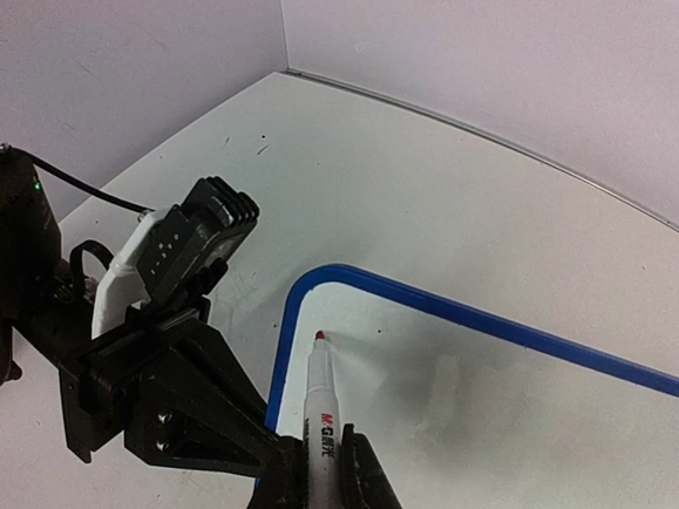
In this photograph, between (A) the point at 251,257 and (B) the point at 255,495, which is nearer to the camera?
(B) the point at 255,495

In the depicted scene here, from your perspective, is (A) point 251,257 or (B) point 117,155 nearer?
(A) point 251,257

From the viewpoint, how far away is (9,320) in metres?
0.170

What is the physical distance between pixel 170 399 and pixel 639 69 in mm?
546

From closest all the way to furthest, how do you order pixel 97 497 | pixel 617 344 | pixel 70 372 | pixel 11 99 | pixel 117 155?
pixel 70 372, pixel 97 497, pixel 617 344, pixel 11 99, pixel 117 155

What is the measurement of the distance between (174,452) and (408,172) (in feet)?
1.310

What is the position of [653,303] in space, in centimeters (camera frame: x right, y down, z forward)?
(33.5, 5.2, 33.9)

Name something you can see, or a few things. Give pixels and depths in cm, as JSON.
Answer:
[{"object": "white marker", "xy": [325, 419], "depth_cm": 9.7}, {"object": "whiteboard", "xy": [480, 414], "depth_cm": 12.7}]

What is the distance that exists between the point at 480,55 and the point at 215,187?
0.483 meters

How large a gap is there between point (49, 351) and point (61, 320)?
0.061 feet

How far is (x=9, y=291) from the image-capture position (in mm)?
158

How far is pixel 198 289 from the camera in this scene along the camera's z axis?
16.5 centimetres

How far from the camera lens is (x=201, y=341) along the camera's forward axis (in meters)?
0.182

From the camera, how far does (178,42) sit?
1.675 ft

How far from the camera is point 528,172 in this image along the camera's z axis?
0.472 m

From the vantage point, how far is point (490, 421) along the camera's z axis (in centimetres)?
12.6

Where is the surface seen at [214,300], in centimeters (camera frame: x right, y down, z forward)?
(-11.8, 4.4, 36.8)

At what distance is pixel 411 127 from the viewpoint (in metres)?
0.541
